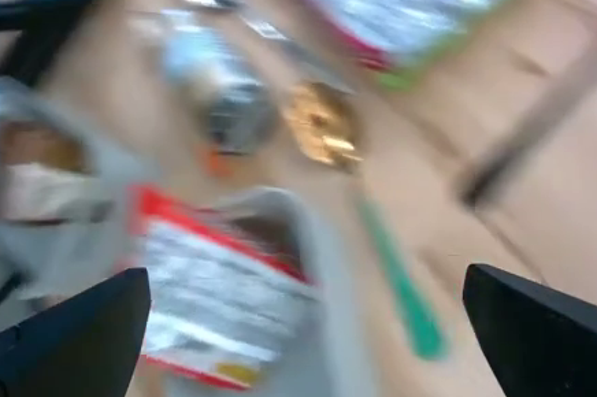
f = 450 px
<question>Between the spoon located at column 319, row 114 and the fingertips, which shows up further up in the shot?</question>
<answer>The spoon located at column 319, row 114</answer>
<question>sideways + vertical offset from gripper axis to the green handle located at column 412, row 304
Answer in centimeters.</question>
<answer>7.8 cm to the right, 9.8 cm down</answer>
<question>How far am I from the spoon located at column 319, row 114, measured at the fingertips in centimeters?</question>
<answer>~21.7 cm</answer>
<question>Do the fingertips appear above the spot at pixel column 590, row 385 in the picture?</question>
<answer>Yes</answer>
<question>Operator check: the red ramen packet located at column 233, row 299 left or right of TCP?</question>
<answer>Left</answer>
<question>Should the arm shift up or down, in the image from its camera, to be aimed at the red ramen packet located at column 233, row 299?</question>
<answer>Down</answer>
